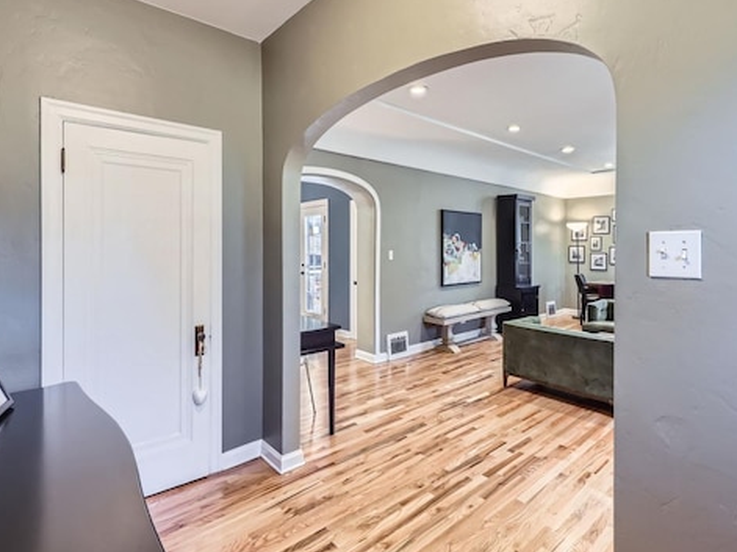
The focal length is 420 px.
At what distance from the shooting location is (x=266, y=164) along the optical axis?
8.79ft

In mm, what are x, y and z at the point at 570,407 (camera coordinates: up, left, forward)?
(-1114, -1731, 3630)

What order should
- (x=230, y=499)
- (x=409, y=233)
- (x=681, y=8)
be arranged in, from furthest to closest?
1. (x=409, y=233)
2. (x=230, y=499)
3. (x=681, y=8)

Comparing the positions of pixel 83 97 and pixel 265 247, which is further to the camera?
pixel 265 247

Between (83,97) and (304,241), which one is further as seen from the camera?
(304,241)

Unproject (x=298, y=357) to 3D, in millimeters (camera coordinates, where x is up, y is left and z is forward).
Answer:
(-504, 438, 2712)

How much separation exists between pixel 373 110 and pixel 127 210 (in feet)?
8.42

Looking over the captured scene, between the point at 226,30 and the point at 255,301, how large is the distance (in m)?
1.68

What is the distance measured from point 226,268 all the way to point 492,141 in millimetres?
3773

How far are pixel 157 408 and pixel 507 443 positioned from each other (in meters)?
2.26

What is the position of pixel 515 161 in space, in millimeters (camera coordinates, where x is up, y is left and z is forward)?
(1749, -2245, 6279)

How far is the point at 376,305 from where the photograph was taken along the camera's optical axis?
17.2ft

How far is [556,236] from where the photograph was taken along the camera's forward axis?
8356 millimetres

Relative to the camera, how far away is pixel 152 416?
2.42 meters

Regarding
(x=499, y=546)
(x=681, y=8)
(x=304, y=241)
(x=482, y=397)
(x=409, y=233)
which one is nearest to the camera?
(x=681, y=8)

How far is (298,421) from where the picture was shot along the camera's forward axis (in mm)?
2755

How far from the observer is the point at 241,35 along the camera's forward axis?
8.46 feet

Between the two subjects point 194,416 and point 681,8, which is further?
point 194,416

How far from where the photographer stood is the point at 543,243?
26.2 feet

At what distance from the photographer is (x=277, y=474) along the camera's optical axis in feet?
8.70

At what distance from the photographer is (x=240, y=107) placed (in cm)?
261

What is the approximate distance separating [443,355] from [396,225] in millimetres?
1778

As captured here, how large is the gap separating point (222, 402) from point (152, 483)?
0.53 metres
